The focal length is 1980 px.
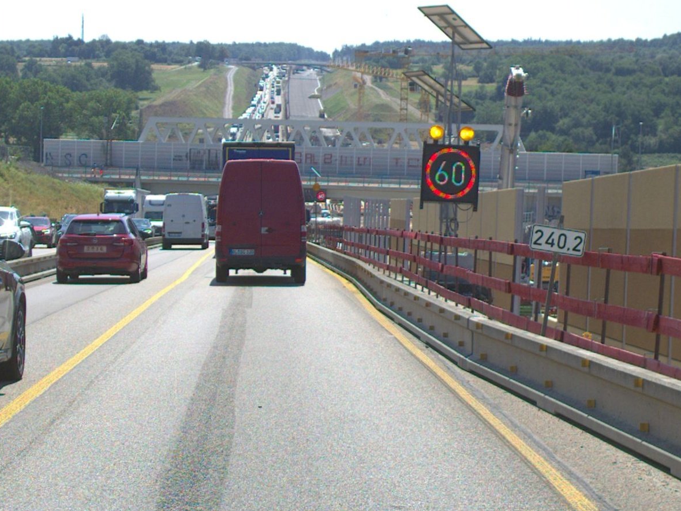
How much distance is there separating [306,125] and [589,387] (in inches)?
2204

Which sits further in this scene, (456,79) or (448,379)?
(456,79)

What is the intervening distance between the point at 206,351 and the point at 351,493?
10.5 m

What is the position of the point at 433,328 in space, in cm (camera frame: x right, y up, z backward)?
(112, -88, -2403)

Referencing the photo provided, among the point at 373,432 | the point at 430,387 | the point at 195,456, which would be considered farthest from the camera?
the point at 430,387

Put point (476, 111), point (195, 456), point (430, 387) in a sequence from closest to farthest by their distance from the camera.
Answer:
point (195, 456)
point (430, 387)
point (476, 111)

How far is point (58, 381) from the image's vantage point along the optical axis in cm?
1713

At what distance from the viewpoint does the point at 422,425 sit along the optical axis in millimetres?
14227

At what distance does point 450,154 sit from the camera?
154 feet

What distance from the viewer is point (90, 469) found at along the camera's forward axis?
11.5 m

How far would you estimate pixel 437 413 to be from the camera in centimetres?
1501

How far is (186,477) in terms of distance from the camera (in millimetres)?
11288

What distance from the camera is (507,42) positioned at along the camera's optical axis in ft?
156

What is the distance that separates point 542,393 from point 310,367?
3831 mm

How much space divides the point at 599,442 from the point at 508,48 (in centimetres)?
3497

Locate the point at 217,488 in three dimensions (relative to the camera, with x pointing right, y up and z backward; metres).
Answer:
(-0.67, -1.26, -10.78)

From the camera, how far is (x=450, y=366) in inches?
775

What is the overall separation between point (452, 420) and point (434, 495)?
3942 mm

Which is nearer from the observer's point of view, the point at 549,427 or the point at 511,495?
the point at 511,495

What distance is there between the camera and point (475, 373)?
18.9 metres

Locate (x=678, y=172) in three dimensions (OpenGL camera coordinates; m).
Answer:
(6.84, 1.66, -40.22)

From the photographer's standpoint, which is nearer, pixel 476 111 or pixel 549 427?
pixel 549 427

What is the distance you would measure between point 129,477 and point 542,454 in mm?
2833
